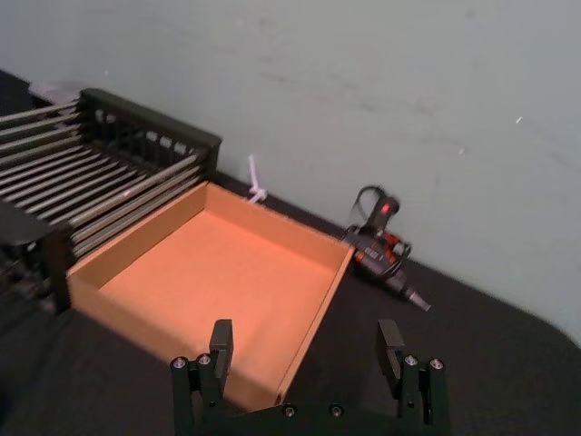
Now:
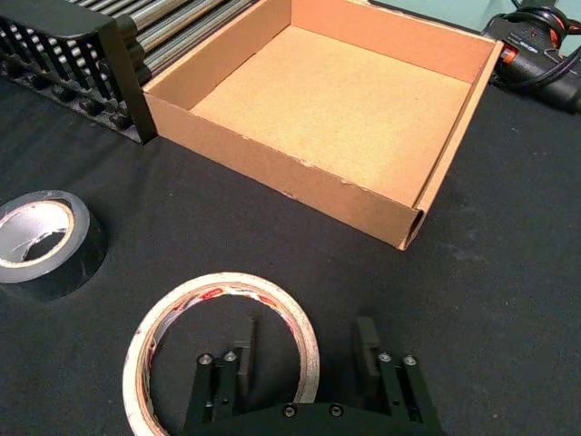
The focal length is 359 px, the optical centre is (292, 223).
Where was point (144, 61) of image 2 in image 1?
[73, 249]
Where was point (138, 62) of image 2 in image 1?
[68, 251]
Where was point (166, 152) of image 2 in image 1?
[77, 323]
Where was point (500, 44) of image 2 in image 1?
[351, 250]
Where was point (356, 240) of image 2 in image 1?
[234, 412]
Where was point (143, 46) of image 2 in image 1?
[75, 240]
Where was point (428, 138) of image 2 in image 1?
[300, 318]
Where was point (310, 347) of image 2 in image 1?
out of view
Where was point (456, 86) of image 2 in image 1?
[324, 275]
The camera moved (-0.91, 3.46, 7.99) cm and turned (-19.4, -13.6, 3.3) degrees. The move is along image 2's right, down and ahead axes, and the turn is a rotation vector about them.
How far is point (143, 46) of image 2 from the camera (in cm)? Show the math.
Same point in image 1: (75, 240)
Lens distortion: small
Without the rotation = (75, 240) rotated by (19.4, 13.6, -3.3) degrees = (171, 129)
Parallax in y = 129 − 46 = 83 px
Pixels from centre = 129 − 223 = -94 px
Depth = (focal length × move down − pixels from centre × move ahead) / parallax = (359 × 3.46 − (-94) × 7.99) / 83 = (1242.14 − (-751.06)) / 83 = 1993.2 / 83 = 24.0 cm
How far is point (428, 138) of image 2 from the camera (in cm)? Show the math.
Same point in image 1: (300, 318)
Lens distortion: small
Without the rotation = (300, 318) rotated by (19.4, 13.6, -3.3) degrees = (389, 192)
Parallax in y = 192 − 138 = 54 px
Pixels from centre = 192 − 223 = -31 px
Depth = (focal length × move down − pixels from centre × move ahead) / parallax = (359 × 3.46 − (-31) × 7.99) / 54 = (1242.14 − (-247.69)) / 54 = 1489.83 / 54 = 27.6 cm
